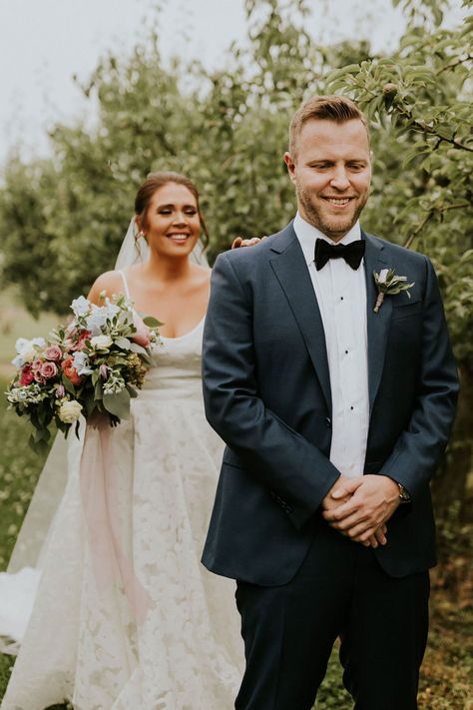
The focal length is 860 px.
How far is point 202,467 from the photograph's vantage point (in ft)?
13.2

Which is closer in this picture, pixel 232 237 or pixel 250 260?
pixel 250 260

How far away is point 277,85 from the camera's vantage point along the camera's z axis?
17.8 ft

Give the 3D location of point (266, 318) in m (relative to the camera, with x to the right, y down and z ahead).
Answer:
(0.09, -0.11, 2.49)

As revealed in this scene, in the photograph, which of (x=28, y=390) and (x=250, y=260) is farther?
(x=28, y=390)

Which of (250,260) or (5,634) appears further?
(5,634)

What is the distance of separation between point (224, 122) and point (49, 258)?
10.5 metres

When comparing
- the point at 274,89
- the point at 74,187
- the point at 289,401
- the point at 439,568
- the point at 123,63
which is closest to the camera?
the point at 289,401

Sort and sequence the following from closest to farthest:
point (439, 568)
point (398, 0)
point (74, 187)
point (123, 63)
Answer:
1. point (398, 0)
2. point (439, 568)
3. point (123, 63)
4. point (74, 187)

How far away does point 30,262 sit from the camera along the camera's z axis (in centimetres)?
1616

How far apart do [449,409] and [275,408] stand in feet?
1.70

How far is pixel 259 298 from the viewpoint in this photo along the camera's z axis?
2510 millimetres

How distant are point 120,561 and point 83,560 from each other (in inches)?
9.4

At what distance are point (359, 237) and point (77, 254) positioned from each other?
25.2 feet

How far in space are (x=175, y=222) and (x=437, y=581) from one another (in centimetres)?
380

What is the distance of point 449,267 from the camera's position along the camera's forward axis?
4406mm

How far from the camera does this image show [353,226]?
2.60 metres

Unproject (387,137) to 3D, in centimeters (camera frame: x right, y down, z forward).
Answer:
(103, -148, 583)

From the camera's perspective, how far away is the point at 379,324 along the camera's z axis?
2496 mm

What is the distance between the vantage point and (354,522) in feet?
7.81

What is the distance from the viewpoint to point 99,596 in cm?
389

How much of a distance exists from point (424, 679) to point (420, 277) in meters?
2.73

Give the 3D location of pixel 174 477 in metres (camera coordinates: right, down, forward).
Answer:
(-0.29, 0.57, 3.97)
